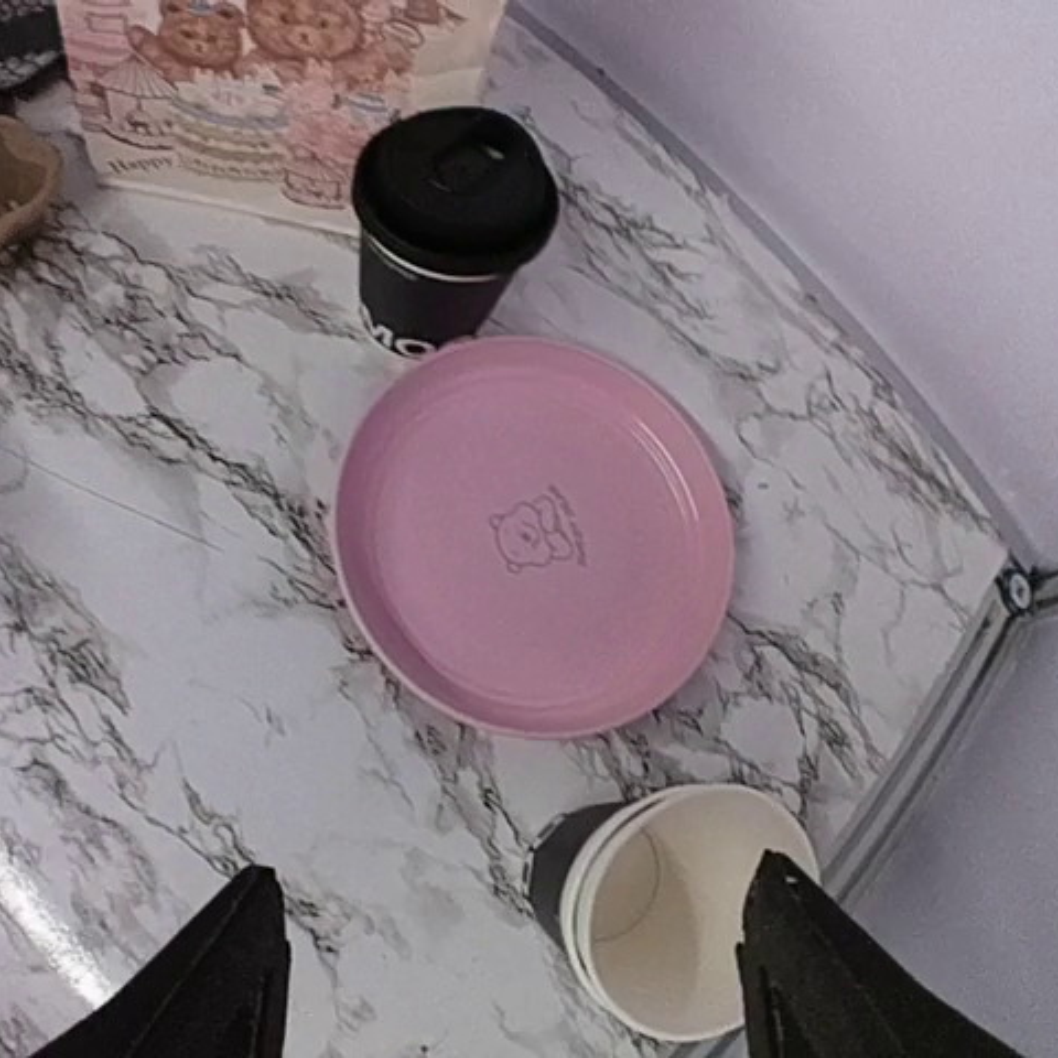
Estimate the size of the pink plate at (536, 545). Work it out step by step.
Real size: about 19.7 cm
Opposite edges: (337, 489), (731, 588)
Size in pixels = sqrt((731 - 337)^2 + (588 - 489)^2) = 406 px
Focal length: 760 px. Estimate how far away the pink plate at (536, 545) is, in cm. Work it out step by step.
Distance from the camera = focal length * real size / size in pixels = 760 * 19.7 / 406 = 36.9 cm
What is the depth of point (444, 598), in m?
0.352
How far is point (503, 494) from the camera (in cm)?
37.6
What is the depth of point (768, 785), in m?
0.370
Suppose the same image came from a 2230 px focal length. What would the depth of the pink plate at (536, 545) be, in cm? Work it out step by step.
Distance from the camera = focal length * real size / size in pixels = 2230 * 19.7 / 406 = 108.2 cm
